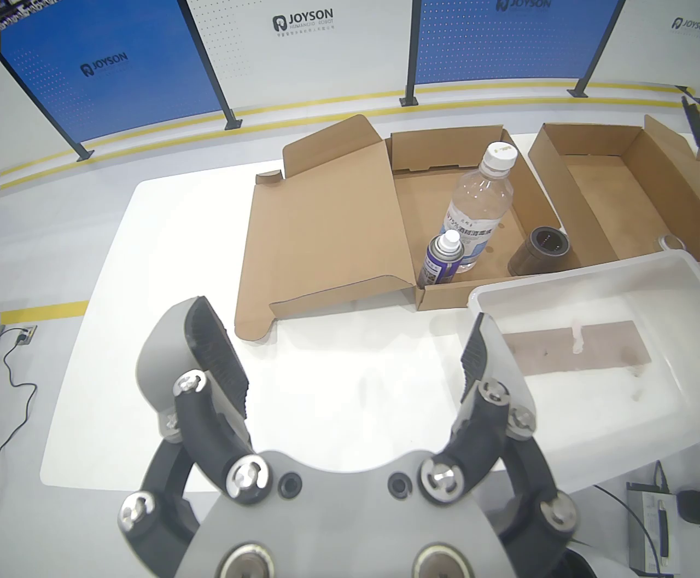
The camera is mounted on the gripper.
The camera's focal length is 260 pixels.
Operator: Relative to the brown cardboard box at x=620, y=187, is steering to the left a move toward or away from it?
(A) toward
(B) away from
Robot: (B)
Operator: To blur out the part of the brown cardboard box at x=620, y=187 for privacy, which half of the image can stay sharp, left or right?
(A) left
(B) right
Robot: (A)
